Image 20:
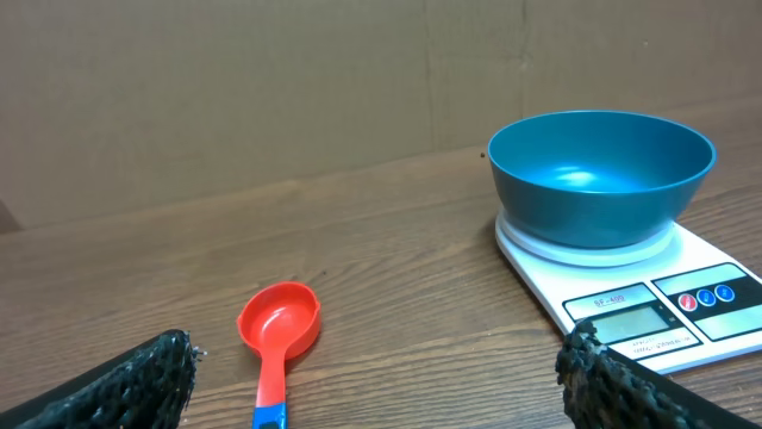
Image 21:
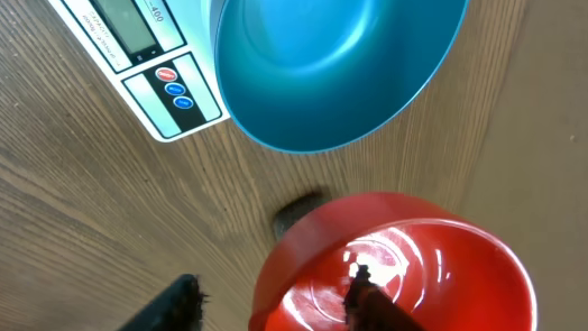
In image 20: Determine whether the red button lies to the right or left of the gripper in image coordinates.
Right
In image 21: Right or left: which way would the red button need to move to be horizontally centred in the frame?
Right
